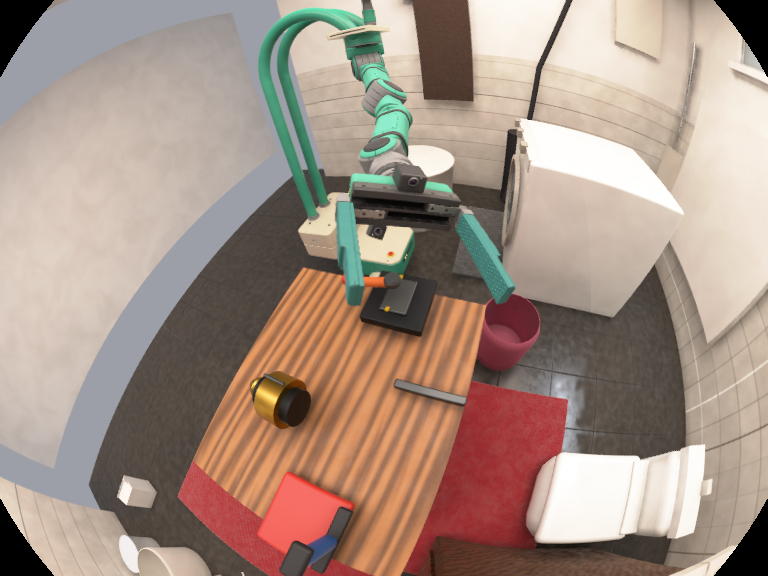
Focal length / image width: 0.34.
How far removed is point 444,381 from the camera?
47.6 cm

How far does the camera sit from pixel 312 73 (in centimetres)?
184.9

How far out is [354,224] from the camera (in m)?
0.24

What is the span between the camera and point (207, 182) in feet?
9.40

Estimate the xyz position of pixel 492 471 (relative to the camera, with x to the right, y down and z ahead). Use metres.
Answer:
(0.480, 0.812, 0.902)

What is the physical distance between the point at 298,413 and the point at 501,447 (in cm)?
102.0

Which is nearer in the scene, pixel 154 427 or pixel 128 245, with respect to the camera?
pixel 154 427

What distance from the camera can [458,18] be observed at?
1100 mm

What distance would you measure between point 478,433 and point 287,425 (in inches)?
38.10

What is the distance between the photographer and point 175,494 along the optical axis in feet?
2.93

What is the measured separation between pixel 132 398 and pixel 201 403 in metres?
0.92

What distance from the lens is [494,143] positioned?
1.90 meters

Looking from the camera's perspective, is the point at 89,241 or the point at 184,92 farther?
the point at 184,92

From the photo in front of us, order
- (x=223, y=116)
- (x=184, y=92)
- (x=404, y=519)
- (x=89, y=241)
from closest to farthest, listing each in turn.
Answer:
1. (x=404, y=519)
2. (x=89, y=241)
3. (x=184, y=92)
4. (x=223, y=116)

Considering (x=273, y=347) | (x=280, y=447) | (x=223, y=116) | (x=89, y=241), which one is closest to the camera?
(x=280, y=447)

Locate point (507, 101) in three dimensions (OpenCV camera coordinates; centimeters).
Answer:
(97.4, -147.1, 155.8)

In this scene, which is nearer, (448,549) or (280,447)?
(280,447)

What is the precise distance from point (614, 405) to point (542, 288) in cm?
81.9

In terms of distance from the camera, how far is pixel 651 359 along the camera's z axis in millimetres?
1006

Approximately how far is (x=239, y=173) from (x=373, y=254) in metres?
3.18

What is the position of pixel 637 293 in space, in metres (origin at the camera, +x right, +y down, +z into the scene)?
(1.867, 0.041, 1.305)

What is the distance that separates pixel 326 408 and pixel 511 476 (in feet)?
3.24

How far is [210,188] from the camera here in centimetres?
294.3
